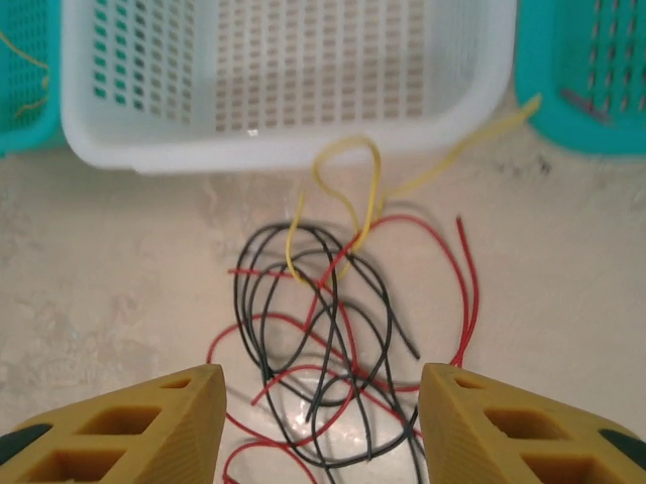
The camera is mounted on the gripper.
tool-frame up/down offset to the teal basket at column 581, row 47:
Up by 0.069 m.
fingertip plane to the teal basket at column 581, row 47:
0.204 m.
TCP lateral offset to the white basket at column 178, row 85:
Left by 0.118 m.
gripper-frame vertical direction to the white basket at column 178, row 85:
Up.
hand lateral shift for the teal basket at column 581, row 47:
Right by 0.158 m.
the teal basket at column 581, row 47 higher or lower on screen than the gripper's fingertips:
Higher.
